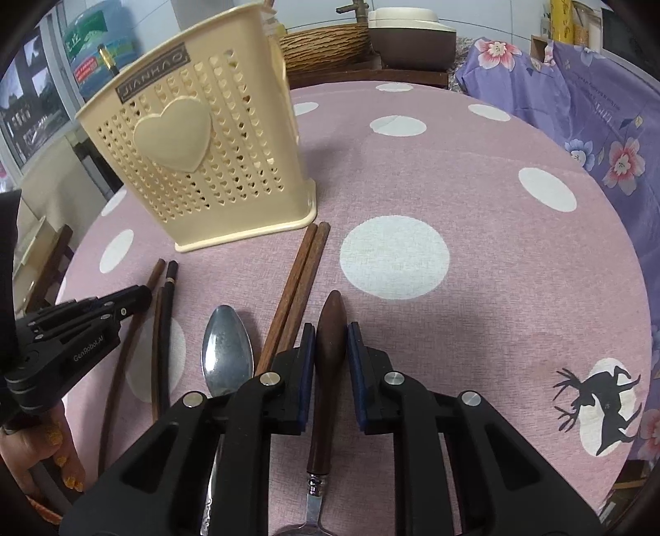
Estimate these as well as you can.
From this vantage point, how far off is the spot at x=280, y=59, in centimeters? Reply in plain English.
The camera sees the spot at x=280, y=59 at a depth of 11.6 cm.

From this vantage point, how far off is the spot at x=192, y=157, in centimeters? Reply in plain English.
The camera sees the spot at x=192, y=157 at a depth of 12.9 cm.

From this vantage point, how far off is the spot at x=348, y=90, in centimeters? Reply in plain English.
The camera sees the spot at x=348, y=90 at a depth of 39.8 cm.

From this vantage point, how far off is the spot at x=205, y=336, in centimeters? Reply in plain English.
The camera sees the spot at x=205, y=336 at a depth of 12.7 cm.

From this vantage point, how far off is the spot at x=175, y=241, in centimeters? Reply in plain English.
The camera sees the spot at x=175, y=241 at a depth of 19.3 cm.

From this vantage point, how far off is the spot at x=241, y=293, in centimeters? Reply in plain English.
The camera sees the spot at x=241, y=293 at a depth of 16.3 cm.

